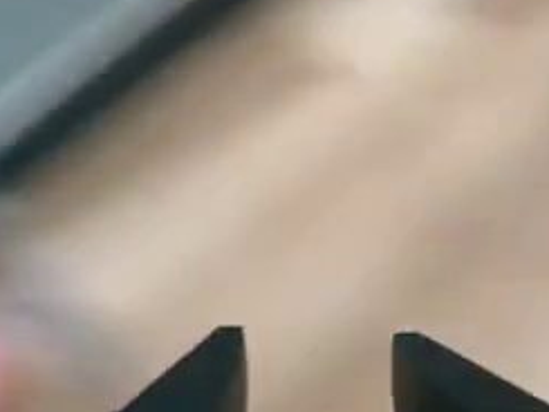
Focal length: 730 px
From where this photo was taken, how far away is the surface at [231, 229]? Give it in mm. The camera is 276 millimetres from the surface at [231, 229].
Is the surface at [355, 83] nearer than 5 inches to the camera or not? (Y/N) N
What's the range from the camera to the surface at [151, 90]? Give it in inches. 11.6 inches from the camera.
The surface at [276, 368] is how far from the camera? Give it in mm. The depth is 250 millimetres.
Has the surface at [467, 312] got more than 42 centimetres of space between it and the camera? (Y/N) N
